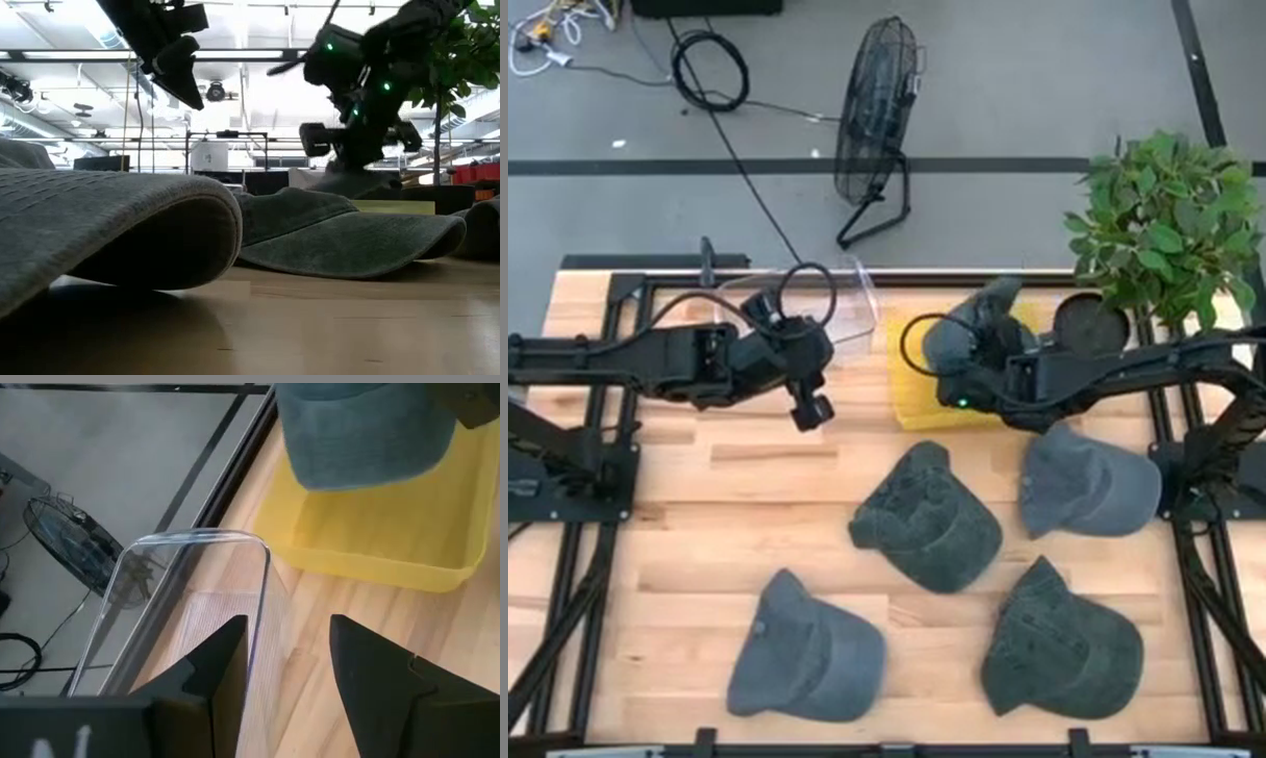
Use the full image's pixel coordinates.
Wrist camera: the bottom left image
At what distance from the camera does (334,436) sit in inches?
10.49

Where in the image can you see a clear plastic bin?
(185, 623)

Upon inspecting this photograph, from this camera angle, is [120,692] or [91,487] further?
[91,487]

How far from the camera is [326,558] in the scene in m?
0.289

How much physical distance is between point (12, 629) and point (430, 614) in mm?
2208

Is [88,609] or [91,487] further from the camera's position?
[91,487]

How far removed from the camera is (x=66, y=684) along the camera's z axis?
5.159 ft

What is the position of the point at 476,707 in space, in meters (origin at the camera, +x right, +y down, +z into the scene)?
(0.030, 0.018, 0.043)

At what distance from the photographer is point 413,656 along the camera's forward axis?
0.240 feet

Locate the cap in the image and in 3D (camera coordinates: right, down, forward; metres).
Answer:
[362, 430], at (0.086, -0.108, 0.257)

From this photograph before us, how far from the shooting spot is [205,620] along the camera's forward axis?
37.6 cm

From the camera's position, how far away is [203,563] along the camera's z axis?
41.1cm

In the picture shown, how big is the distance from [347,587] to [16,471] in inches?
105.35

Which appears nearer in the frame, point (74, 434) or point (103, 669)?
point (103, 669)

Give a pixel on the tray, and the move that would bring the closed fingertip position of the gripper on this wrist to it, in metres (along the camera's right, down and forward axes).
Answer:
(394, 529), offset (0.130, -0.061, 0.221)

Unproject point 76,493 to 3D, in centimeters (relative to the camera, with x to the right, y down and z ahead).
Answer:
(-114.5, -50.7, 225.9)

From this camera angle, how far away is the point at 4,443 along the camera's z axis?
3.066 m

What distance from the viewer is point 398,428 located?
0.250 metres

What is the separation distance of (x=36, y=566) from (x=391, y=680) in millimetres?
2389

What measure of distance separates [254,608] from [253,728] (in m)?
0.116
